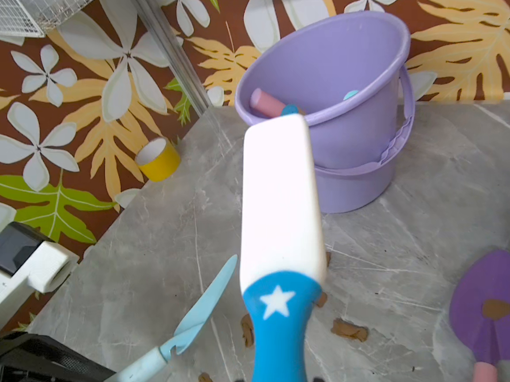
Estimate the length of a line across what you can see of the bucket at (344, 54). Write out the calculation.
Physical size ≈ 21.9 cm
Opposite edges: (290, 34), (395, 154)
Apparent size = √((395 - 290)² + (154 - 34)²) = 159 px
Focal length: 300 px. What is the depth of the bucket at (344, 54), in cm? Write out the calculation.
Distance = focal length × physical size / apparent size = 300 × 21.9 / 159 = 41.3 cm
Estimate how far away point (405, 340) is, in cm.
31.6
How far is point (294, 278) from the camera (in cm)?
10.7
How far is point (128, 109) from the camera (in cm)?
68.9
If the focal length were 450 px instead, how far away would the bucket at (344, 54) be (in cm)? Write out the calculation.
Distance = focal length × physical size / apparent size = 450 × 21.9 / 159 = 62.0 cm
